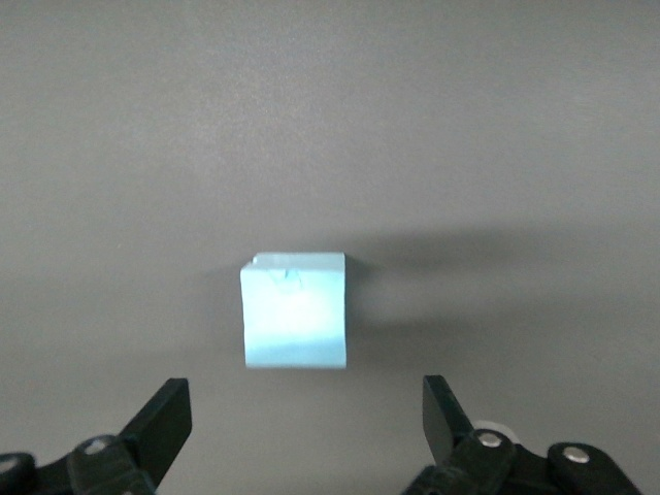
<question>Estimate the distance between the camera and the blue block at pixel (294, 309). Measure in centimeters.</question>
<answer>23.6 cm</answer>
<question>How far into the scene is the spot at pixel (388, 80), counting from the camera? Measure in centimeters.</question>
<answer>26.1 cm</answer>
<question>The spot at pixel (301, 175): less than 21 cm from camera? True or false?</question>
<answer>False</answer>
